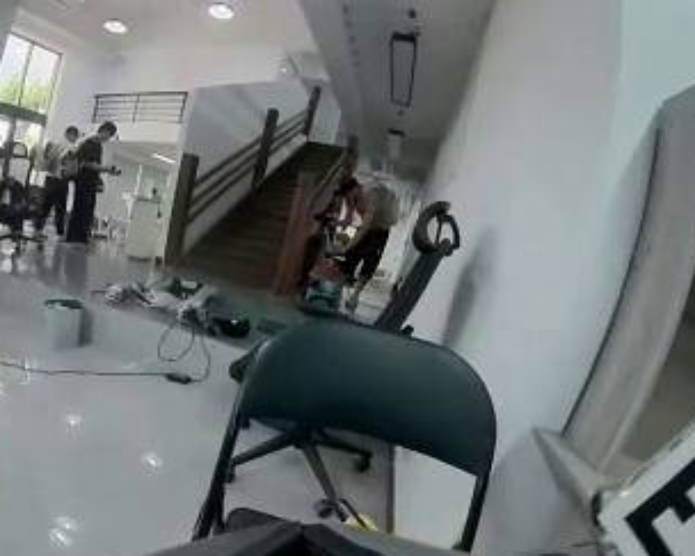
> For this image, determine the depth of the chair at 357,396. Give it in metres. Answer in JSON.
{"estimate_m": 0.53}
> Along the viewing direction, how far away is point 177,499, in metres? Answer in JSON.
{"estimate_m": 0.92}
> Report the depth value at point 220,81. Give it in metres. Answer in JSON.
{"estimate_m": 4.03}
> What's the distance from my viewpoint to point 328,65, in metres? Answer in JSON.
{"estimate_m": 3.49}
> Can you measure point 154,138 to the chair at 357,396, in metres? Answer in JSON.
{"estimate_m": 4.57}
